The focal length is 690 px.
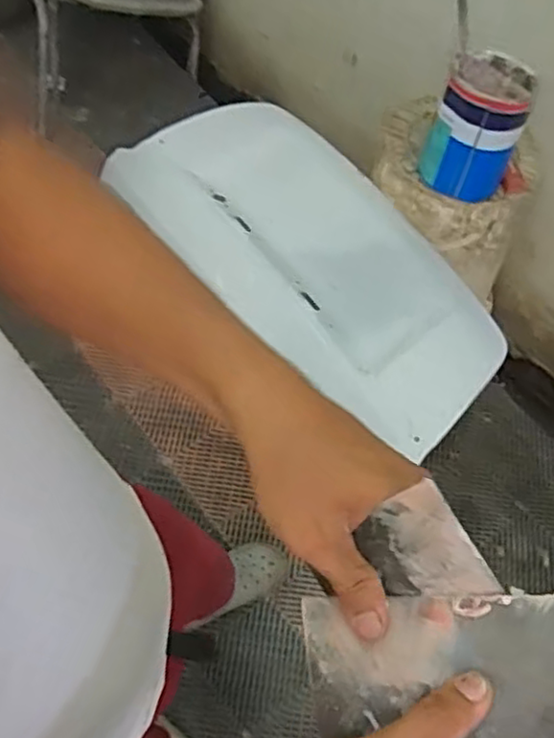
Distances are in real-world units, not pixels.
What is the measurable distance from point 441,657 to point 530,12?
1271mm

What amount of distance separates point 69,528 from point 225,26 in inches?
85.31

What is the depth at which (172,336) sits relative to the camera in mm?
370

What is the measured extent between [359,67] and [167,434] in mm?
1072

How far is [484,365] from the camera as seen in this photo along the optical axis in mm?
1205

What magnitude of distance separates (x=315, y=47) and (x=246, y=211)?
75.5 cm

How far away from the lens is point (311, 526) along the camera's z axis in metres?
0.33

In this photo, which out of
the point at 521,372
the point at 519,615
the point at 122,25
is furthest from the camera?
the point at 122,25

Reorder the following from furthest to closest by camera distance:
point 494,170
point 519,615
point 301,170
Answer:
1. point 301,170
2. point 494,170
3. point 519,615

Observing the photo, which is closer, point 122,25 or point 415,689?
point 415,689

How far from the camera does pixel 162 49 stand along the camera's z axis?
7.929ft

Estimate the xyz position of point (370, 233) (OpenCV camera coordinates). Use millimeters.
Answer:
(186, -257, 1369)

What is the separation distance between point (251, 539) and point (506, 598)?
4.020 ft

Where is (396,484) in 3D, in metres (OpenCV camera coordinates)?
(0.058, 0.057, 0.323)

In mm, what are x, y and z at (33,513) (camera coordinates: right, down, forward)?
(-116, 71, 329)

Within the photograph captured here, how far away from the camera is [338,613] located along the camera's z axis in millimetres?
353

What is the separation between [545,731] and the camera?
0.951 ft

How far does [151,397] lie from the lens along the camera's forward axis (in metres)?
1.65

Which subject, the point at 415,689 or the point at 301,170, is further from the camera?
the point at 301,170

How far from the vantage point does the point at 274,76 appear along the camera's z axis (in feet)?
7.08

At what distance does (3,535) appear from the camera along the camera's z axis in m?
0.31

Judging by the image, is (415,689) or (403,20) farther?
(403,20)

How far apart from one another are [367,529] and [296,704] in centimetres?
117.0
